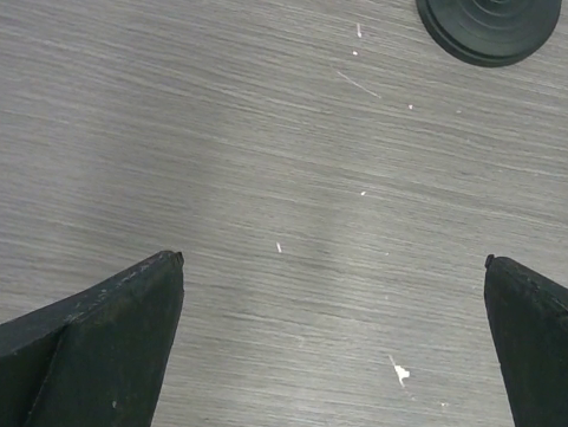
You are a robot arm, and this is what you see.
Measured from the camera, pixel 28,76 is 14.0 in away.
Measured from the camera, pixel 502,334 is 5.0 in away.
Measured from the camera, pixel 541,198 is 14.1 in away.
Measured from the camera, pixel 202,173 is 14.0 in away.
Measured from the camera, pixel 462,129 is 14.2 in away.
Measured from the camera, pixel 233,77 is 14.1 in away.
